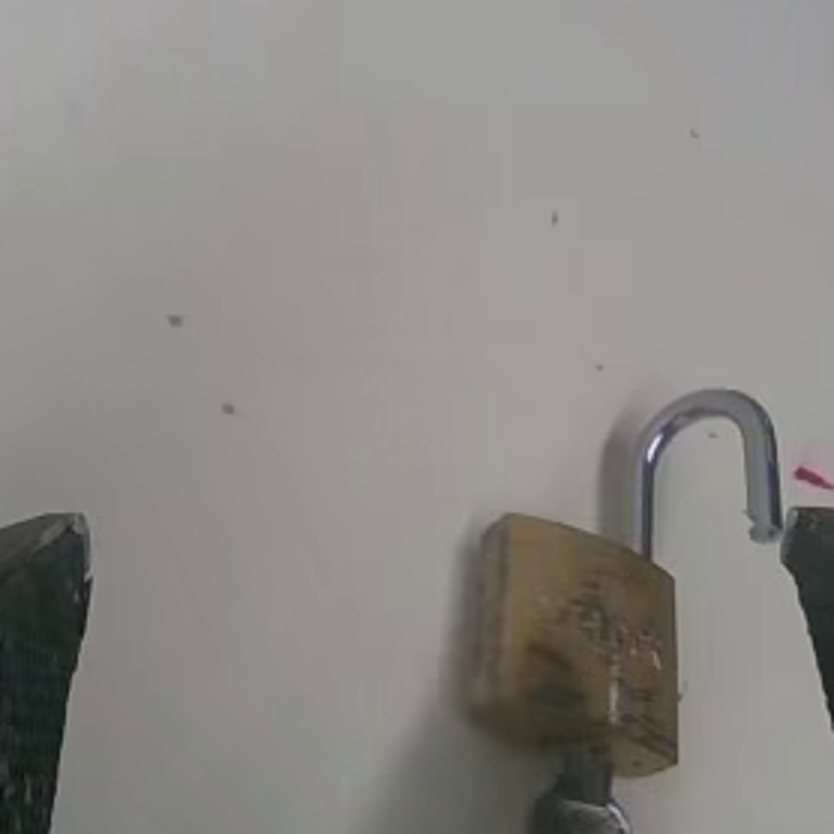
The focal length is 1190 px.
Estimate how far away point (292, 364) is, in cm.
14.6
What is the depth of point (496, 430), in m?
0.153
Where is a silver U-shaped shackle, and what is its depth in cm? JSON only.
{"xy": [577, 811], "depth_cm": 12.7}
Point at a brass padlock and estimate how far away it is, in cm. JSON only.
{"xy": [571, 676], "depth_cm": 12.7}
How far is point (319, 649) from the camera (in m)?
0.129
